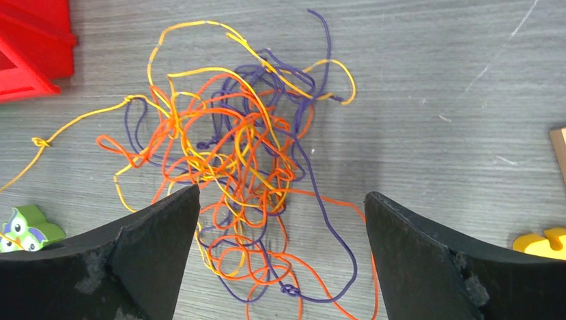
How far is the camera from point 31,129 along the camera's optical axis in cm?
31.1

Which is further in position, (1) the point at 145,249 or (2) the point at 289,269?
(2) the point at 289,269

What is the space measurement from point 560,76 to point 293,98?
17.7cm

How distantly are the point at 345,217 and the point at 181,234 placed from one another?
133 mm

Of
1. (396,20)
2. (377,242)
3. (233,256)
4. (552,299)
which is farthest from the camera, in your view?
(233,256)

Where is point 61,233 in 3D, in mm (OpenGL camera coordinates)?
(-222, -73, -294)

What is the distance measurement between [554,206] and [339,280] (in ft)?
0.495

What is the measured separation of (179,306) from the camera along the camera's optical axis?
261 mm

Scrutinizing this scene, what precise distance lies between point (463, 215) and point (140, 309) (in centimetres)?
20.2

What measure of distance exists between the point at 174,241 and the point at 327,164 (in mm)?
137

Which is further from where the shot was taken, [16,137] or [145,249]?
[16,137]

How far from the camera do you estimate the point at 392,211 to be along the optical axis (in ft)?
0.366

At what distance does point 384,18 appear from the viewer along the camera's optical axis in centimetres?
21.6

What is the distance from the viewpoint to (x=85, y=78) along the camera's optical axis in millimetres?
292

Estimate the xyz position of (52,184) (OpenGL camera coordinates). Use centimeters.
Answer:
(-23.7, -2.5, -30.3)

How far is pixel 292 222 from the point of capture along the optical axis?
23.4cm

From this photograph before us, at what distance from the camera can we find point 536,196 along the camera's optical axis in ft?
0.622

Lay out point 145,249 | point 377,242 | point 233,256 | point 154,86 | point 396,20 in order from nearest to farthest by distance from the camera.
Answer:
point 145,249 → point 377,242 → point 396,20 → point 233,256 → point 154,86

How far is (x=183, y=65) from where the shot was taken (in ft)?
0.859

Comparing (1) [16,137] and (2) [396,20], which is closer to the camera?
(2) [396,20]

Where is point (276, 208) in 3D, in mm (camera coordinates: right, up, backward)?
(-5, -38, -234)

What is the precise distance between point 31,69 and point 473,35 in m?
0.344

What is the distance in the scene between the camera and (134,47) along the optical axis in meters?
0.277
